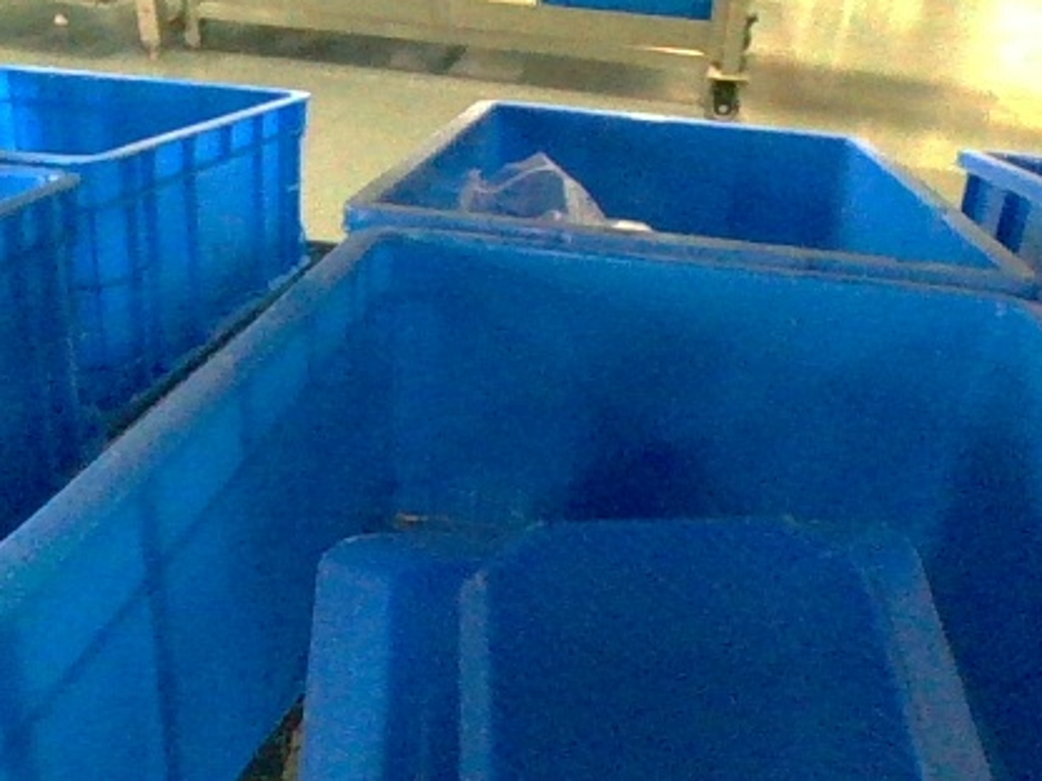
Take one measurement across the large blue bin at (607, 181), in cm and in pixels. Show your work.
Physical size ≈ 34.2 cm
Edge pixels: (401, 163), (957, 214)
Size in the image = sqrt((957 - 401)^2 + (214 - 163)^2) = 558 px
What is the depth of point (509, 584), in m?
0.069
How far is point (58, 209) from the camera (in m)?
0.523
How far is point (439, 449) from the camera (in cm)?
53.1
